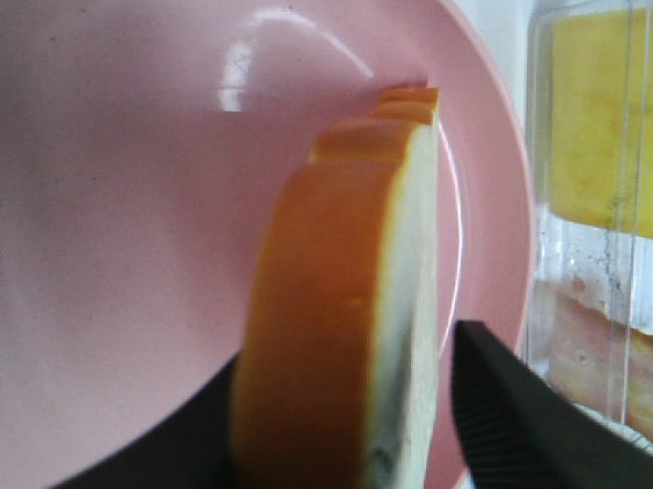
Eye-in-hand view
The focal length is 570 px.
What's the distance to the plate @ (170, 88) from the camera position? I need it in cm. 14.5 cm
How far do you have to raise or lower the gripper, in its own frame, to point straight at the plate? I need it in cm. up 5.1 cm
From the jaws, how far left or right is the plate? I need it in cm. left 4.9 cm
